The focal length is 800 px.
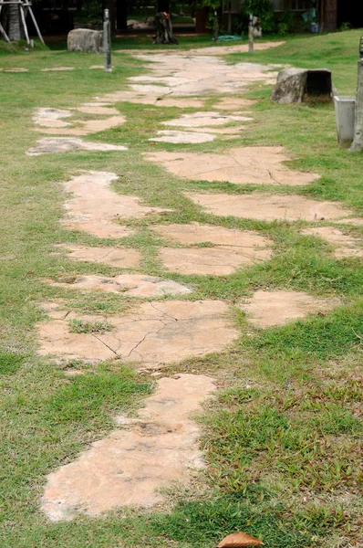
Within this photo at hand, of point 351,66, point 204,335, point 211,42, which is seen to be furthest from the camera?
point 211,42

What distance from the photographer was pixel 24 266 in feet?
12.4

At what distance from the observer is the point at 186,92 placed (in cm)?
1093

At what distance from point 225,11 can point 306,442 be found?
1004 inches

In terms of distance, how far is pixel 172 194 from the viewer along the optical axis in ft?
17.3

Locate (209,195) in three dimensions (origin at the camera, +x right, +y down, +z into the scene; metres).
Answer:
(0.18, -0.52, 5.27)

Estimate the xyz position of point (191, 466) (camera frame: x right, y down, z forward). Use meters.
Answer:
(0.03, 0.53, 2.20)

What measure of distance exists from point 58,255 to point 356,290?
1.47 metres

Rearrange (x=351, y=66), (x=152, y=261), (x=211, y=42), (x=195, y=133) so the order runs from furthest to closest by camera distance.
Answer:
(x=211, y=42) > (x=351, y=66) > (x=195, y=133) > (x=152, y=261)

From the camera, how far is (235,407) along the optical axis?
8.09 feet

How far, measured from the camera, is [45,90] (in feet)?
35.6

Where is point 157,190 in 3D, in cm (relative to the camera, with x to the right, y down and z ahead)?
(-16, -56, 537)

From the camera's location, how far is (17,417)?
7.91 ft

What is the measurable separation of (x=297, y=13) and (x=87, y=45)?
9.59m

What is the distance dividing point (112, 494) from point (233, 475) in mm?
323

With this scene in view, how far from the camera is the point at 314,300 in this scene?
3391 millimetres

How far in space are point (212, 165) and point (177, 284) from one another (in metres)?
2.76

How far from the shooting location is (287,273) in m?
3.68

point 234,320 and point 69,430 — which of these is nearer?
point 69,430

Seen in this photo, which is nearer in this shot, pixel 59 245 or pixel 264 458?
pixel 264 458

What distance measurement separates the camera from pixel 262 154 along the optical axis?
6605 millimetres

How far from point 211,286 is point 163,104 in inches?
257
